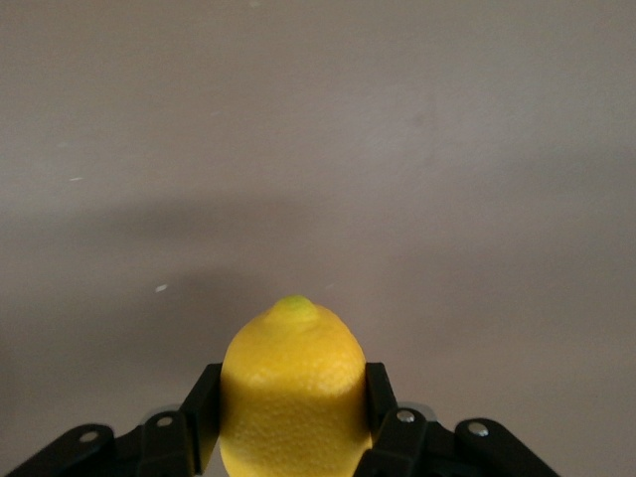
Along the camera's viewing axis, the point at <471, 426> is 10.6 cm out.
Going straight from the point at <616, 391> to the point at <142, 231> covers 42.4 cm.
Seen from the camera, the point at <583, 381> lies at a depth of 33.4 cm.
The distance between the lens and the point at <444, 305> is 31.5 cm.
The range from the camera to the point at <88, 98> is 27.3 cm.
The distance of the point at <471, 426> from the point at <419, 180> is about 21.7 cm.
The camera depth at the point at <419, 180> is 29.7 cm.
